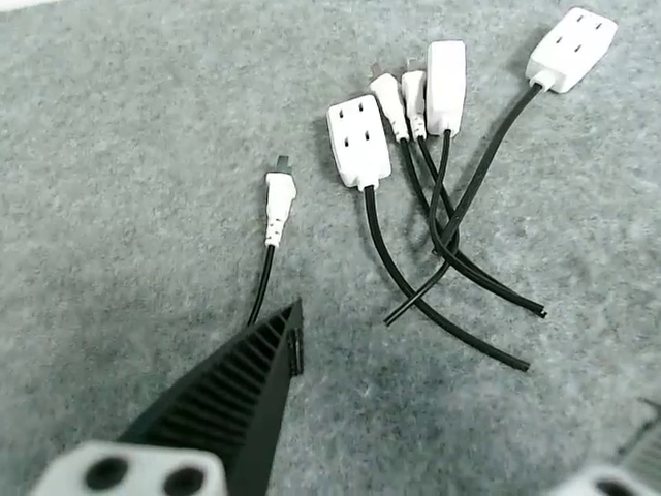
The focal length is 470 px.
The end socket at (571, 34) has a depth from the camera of twenty-seven centimetres.
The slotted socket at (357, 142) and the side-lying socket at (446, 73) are six centimetres apart.
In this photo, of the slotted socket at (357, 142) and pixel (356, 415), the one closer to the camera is pixel (356, 415).
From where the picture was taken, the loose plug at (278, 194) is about twenty-five centimetres away.
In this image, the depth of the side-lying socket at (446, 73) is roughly twenty-five centimetres.
